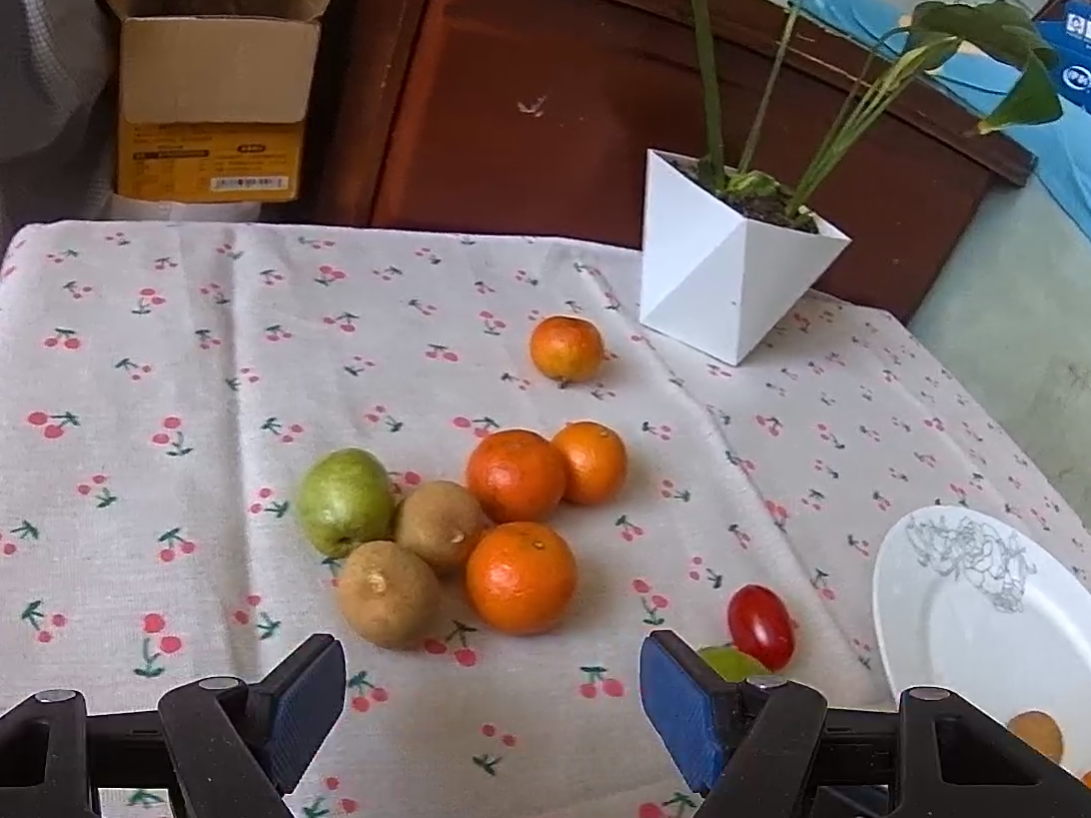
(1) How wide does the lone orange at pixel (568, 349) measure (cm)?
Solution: Around 3.3 centimeters
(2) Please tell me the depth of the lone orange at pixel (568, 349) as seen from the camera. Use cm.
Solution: Around 30.3 centimeters
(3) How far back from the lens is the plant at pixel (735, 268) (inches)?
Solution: Around 13.2 inches
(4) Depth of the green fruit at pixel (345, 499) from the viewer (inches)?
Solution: Around 7.9 inches
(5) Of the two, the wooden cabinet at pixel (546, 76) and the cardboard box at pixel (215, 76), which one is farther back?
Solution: The cardboard box
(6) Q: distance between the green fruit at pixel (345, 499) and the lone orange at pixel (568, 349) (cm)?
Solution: Around 13.5 centimeters
